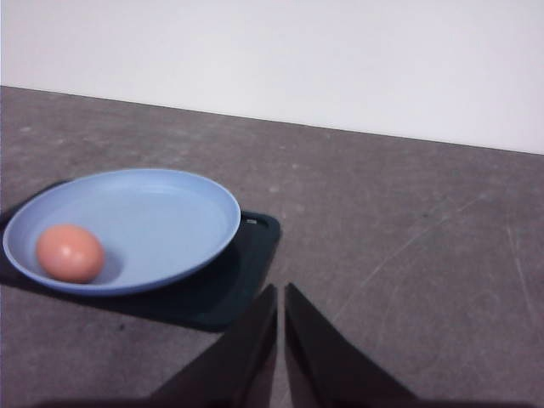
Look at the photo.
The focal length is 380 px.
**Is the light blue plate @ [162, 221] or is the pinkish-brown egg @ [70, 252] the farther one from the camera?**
The light blue plate

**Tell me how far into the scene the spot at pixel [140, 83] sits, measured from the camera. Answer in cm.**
Roughly 74.7 centimeters

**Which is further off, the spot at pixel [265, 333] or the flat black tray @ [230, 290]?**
The flat black tray @ [230, 290]

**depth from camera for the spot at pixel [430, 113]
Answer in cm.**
Roughly 68.3 centimeters

